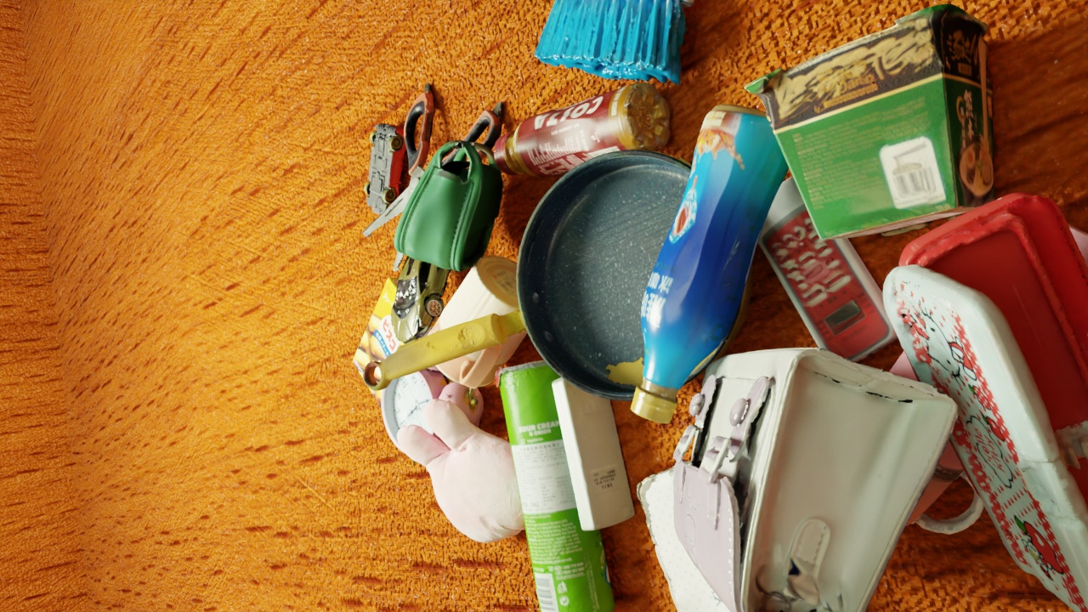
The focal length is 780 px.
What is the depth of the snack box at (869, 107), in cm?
46.3
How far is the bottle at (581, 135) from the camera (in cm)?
68.5
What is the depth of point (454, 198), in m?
0.70
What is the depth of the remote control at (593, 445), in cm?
68.7
